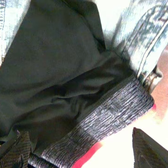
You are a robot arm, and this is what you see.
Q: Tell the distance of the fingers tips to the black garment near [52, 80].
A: ~12.6 centimetres.
